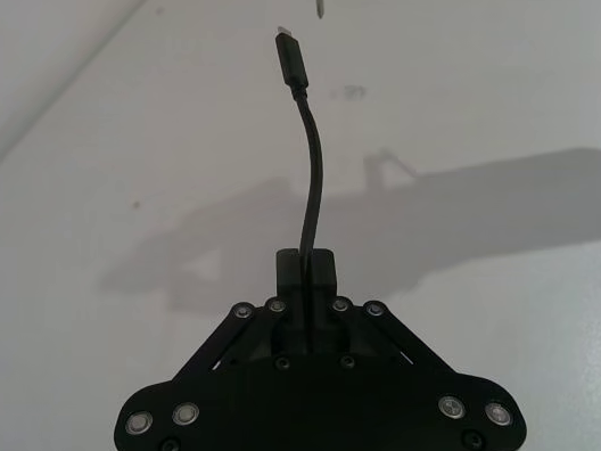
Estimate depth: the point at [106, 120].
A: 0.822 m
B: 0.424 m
B
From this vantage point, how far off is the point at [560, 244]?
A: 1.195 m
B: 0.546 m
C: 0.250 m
C
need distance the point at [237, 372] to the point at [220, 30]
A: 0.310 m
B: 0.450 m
B
